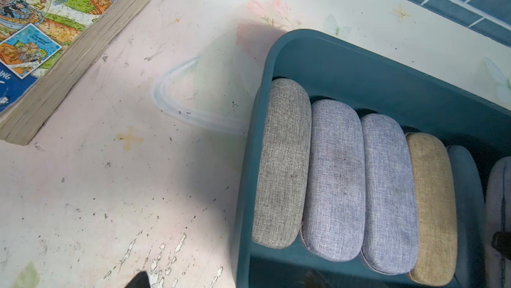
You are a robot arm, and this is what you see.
Question: Say someone nudges the dark teal storage box at (339,72) straight toward the middle of the picture. Would it slide left or right?
Answer: Left.

Question: Gripper shoves the book at (31,11) sideways, camera view: which way does it go, right or left?
Answer: Left.

Question: Which way must the camera pan, right or left, for the dark teal storage box at (339,72) to leave the frame without ever passing the middle?
Answer: Left.

Question: If the image were mistakenly rotated a full 360 degrees, which side of centre would the book at (31,11) land on, right or left?
Answer: Left.

